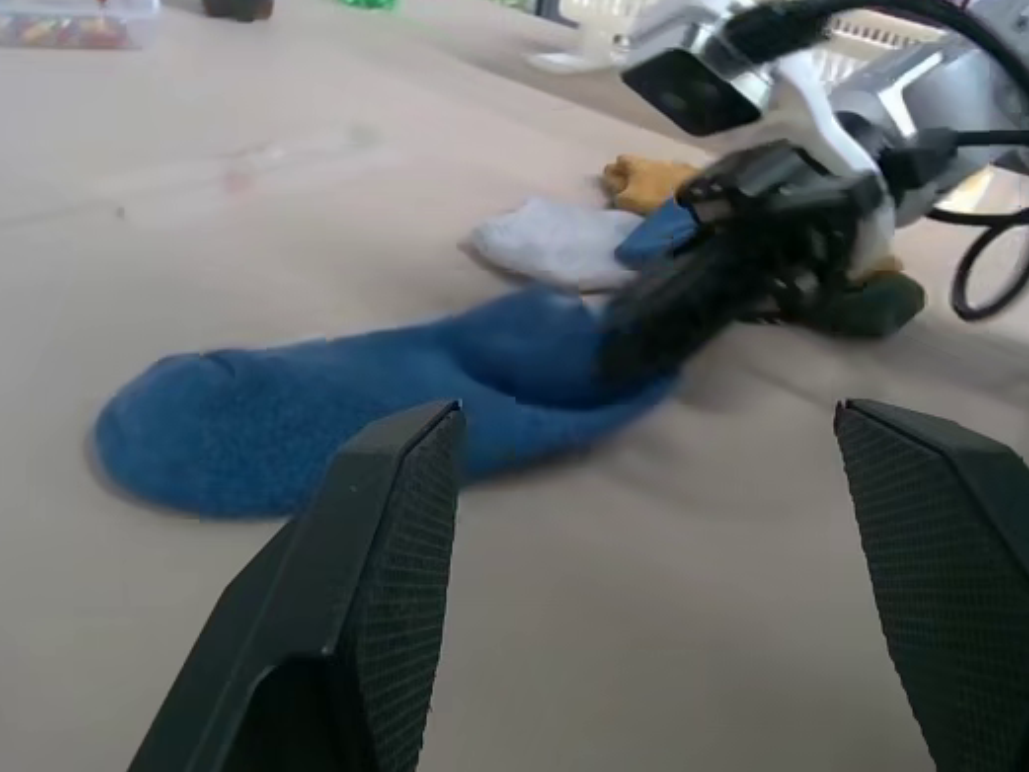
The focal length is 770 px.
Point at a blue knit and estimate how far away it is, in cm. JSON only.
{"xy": [234, 433], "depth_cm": 21.0}
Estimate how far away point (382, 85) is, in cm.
54.8
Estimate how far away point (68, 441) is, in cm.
19.9
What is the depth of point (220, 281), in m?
0.282
